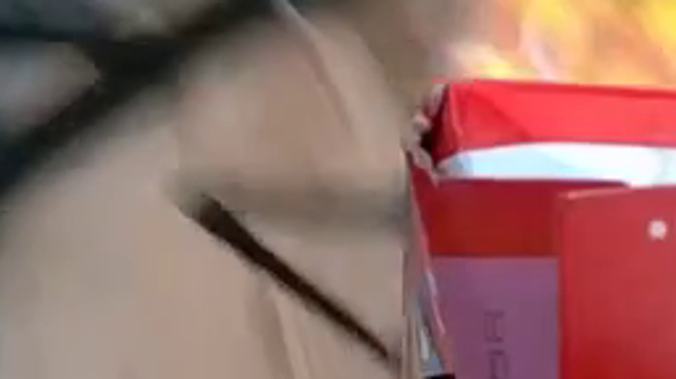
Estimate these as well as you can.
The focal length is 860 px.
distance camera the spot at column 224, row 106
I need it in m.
0.663m.
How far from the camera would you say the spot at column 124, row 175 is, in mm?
684mm.
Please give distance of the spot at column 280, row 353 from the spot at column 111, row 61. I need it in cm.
34.7cm.
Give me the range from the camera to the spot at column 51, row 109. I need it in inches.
29.9in.
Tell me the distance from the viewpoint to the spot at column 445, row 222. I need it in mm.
71mm.
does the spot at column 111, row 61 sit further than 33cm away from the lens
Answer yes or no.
Yes.
